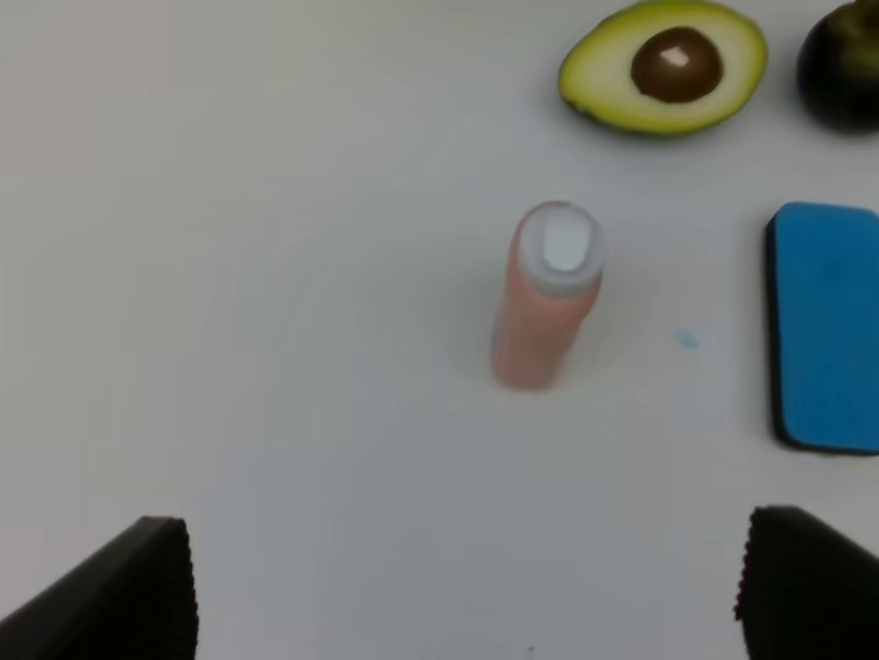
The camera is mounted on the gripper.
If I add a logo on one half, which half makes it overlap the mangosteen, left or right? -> Right
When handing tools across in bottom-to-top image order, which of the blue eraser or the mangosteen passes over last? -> The mangosteen
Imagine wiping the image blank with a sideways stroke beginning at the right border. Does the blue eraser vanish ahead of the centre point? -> Yes
